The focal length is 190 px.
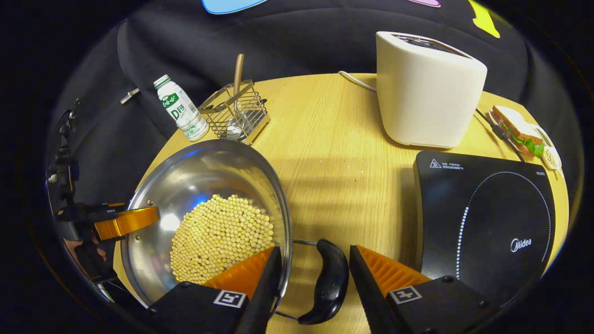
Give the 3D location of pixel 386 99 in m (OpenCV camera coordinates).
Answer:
(0.132, -0.116, 0.232)

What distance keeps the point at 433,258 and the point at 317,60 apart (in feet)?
2.225

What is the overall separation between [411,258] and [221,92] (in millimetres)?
432

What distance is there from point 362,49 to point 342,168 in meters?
0.545

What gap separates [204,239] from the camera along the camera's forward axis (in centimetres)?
20.1

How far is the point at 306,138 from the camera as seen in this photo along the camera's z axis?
0.309 m

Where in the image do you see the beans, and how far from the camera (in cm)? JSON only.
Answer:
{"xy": [221, 237], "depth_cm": 19.7}

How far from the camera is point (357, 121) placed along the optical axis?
30.4 centimetres

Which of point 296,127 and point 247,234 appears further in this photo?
point 296,127

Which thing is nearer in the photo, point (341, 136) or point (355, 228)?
point (355, 228)

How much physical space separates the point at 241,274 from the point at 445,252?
0.162 meters

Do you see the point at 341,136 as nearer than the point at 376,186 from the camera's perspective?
No

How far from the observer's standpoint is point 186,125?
35.8cm

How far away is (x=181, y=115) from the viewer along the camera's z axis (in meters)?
0.333

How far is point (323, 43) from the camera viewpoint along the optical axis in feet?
1.578

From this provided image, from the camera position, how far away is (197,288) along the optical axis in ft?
0.206

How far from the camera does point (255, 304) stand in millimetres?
63

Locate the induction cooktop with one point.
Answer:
[485, 217]

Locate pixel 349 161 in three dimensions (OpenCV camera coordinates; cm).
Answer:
(7.4, -0.9, 25.3)

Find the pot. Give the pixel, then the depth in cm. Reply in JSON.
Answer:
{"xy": [204, 217], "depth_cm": 22.3}
